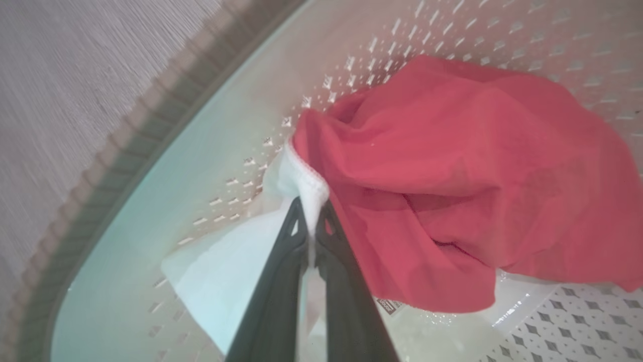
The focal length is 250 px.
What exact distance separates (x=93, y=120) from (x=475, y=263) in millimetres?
379

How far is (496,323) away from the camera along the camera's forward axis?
186mm

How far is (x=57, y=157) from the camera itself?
0.268 meters

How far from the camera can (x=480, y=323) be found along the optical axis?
0.190 meters

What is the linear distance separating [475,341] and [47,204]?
0.455 meters

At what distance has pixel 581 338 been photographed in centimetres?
14.0

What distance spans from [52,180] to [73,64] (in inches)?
5.36

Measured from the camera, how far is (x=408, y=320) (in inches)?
7.92

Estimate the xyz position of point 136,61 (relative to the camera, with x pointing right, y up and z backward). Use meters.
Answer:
(-0.198, 0.121, -0.259)

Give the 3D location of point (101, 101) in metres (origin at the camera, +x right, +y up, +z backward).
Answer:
(-0.240, 0.078, -0.263)

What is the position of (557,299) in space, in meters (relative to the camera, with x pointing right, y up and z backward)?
(0.172, -0.092, -0.166)

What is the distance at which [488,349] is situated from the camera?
18.0 centimetres

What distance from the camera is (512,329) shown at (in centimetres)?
17.7

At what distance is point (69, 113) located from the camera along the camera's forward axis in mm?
268

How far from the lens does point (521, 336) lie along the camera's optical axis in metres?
0.169

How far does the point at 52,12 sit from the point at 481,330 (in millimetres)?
565
